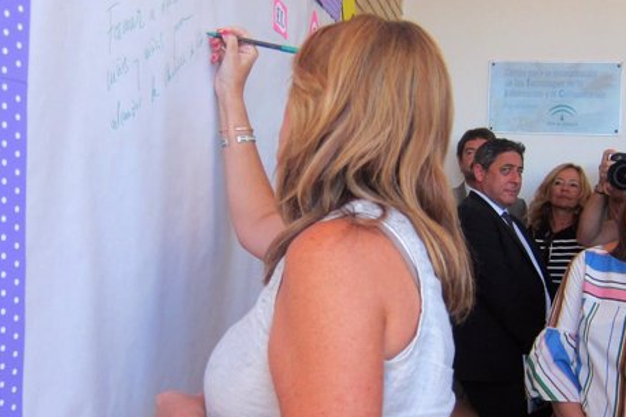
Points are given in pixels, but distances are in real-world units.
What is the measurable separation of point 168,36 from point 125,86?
0.16 metres

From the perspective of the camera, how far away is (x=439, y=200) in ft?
3.11

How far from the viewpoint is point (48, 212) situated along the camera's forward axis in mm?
841

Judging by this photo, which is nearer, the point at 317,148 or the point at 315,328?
the point at 315,328

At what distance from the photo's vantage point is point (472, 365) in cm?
245

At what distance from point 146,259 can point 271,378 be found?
0.34 metres

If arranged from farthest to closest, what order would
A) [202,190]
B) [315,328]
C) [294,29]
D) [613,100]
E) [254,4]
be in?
[613,100]
[294,29]
[254,4]
[202,190]
[315,328]

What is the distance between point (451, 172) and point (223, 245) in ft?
10.9

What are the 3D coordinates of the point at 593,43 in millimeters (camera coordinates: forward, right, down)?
(4447, 1728, -1017)

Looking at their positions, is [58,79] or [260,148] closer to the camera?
[58,79]

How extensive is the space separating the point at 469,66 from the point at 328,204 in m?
3.92

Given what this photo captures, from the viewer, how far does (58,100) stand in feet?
2.78

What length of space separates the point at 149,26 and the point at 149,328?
44 centimetres

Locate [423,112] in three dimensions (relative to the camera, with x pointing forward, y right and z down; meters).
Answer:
(0.93, 0.14, -0.12)

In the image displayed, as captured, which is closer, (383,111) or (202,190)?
(383,111)

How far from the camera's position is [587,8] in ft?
14.6

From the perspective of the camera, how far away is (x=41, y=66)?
2.66 feet

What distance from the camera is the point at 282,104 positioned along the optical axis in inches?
67.8

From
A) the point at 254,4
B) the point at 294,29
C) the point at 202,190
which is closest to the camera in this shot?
the point at 202,190

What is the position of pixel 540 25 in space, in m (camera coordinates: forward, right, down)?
(4.51, 1.41, -1.14)

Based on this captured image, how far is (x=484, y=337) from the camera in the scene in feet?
8.08

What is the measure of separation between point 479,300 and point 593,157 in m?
2.35

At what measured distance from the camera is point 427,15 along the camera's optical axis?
464 cm
